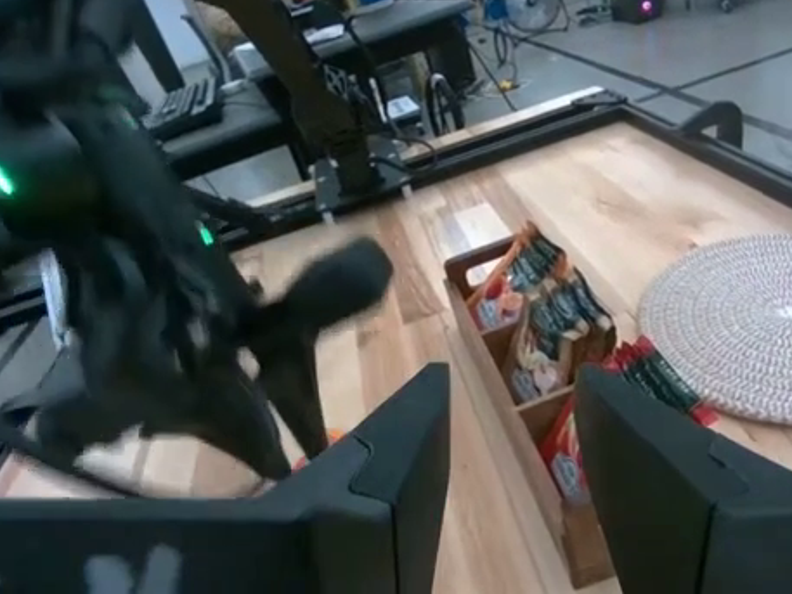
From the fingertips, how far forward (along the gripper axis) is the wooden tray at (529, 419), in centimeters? It's 17.4cm.
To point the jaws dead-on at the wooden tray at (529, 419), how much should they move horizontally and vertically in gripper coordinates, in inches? It's 1.1in to the right and 5.0in down in the gripper's frame.
